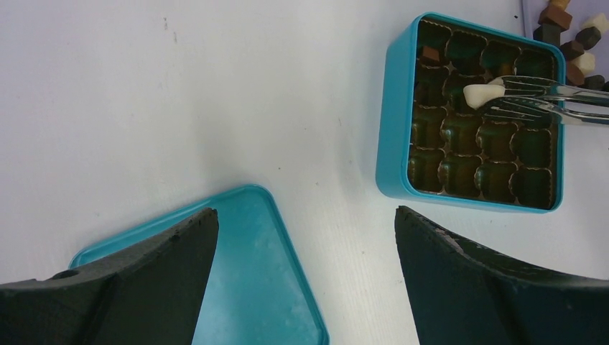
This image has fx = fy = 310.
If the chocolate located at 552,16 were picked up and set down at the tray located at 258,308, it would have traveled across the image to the left.
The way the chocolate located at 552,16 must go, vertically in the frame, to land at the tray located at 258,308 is down.
